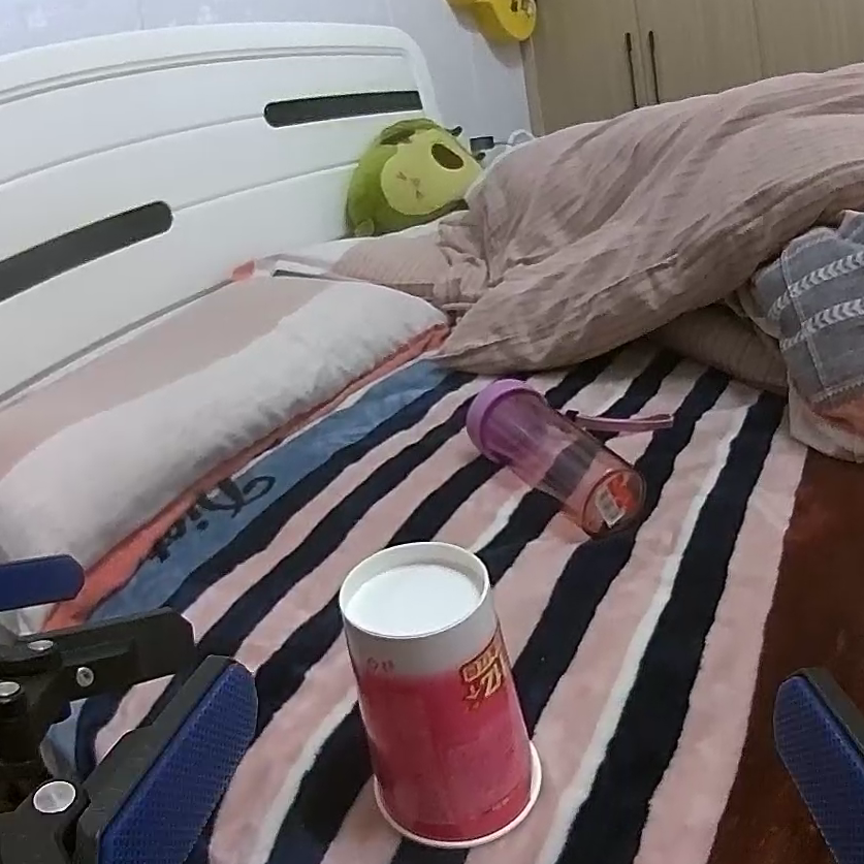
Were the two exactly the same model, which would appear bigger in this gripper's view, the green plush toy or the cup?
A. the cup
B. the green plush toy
A
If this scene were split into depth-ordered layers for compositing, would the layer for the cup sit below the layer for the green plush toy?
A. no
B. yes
A
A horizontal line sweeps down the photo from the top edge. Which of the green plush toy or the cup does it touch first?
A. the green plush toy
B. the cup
A
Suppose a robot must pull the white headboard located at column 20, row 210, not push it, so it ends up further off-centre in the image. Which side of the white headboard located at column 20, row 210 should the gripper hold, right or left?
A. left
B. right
A
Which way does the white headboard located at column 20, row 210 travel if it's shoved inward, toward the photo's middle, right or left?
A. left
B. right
B
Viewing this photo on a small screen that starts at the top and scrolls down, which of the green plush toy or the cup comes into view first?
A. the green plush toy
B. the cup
A
